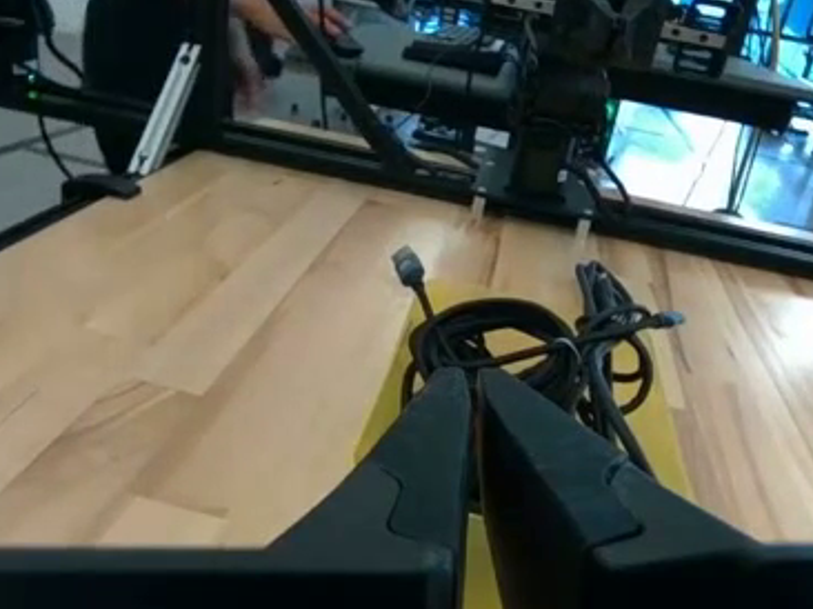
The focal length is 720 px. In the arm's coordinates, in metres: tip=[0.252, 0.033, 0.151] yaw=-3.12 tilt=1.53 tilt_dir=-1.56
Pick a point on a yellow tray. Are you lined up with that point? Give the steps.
Yellow tray: pixel (483, 603)
Going straight down, the gripper lands: below the image
Error right in the image ≈ 0.049 m
Error up in the image ≈ 0.121 m
Image right, in the arm's axes = (cos(yaw), sin(yaw)) = (cos(-3.12), sin(-3.12)) = (-1.000, -0.022)
Image up, in the arm's axes = (-sin(yaw), cos(yaw)) = (0.022, -1.000)
Move = error right × image right + error up × image up = 0.049 × (-1.000, -0.022) + 0.121 × (0.022, -1.000) = (-0.046, -0.122) m
Target = tip + move = (0.252, 0.033) + (-0.046, -0.122) = (0.206, -0.089) m
Distance to move = √((-0.046)² + (-0.122)²) = 0.130 m
Lined up (within 0.02 m)? 0.130 ≥ 0.02, so no
